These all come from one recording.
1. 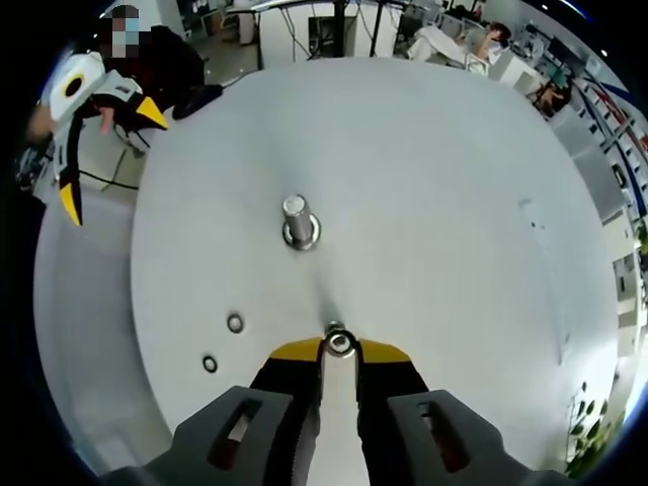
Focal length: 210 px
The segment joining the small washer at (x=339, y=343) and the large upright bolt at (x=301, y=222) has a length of nine centimetres.
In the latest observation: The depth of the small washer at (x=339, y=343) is thirteen centimetres.
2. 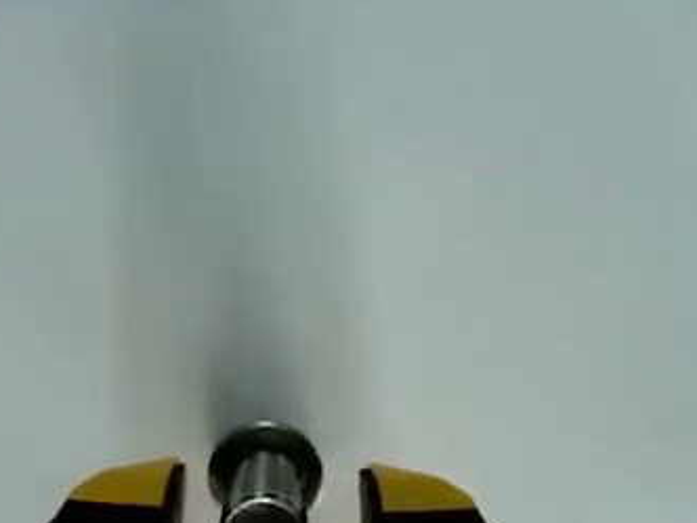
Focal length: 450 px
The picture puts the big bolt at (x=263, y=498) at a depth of eight centimetres.
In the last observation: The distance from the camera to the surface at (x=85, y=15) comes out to seventeen centimetres.
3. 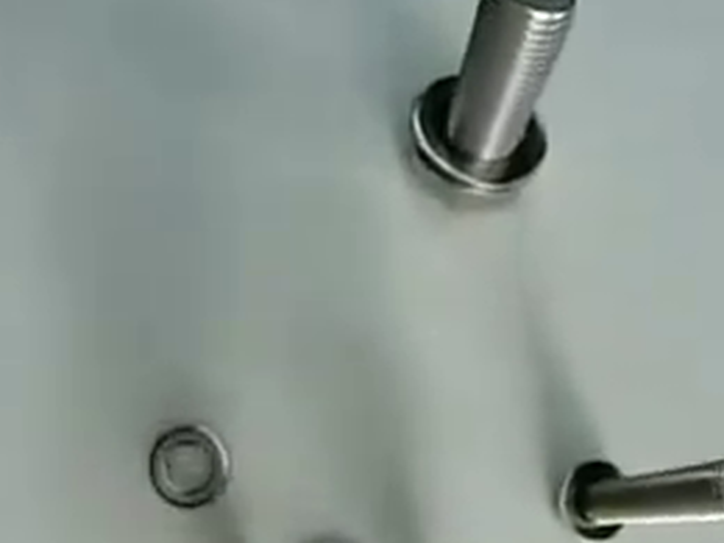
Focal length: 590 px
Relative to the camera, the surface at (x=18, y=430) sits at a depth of thirteen centimetres.
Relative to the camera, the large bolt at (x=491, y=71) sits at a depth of twelve centimetres.
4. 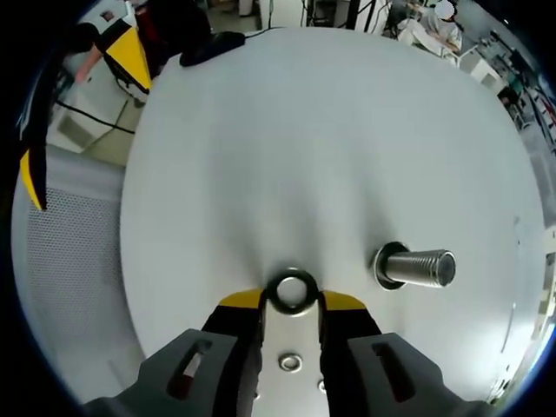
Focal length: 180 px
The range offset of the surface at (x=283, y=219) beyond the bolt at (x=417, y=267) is six centimetres.
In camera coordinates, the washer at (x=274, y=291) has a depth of twelve centimetres.
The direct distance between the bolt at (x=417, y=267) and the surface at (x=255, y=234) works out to eleven centimetres.
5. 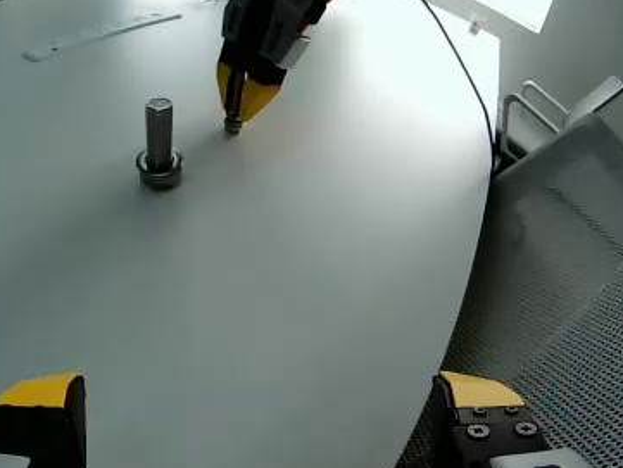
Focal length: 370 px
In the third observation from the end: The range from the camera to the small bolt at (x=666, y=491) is nine centimetres.
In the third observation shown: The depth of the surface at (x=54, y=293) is fourteen centimetres.
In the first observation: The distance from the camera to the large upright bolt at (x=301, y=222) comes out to sixteen centimetres.
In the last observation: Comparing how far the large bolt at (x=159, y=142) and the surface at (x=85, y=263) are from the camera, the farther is the large bolt at (x=159, y=142).
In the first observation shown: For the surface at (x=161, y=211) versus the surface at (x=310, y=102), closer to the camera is the surface at (x=161, y=211).
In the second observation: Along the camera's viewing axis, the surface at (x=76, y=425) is thirteen centimetres out.
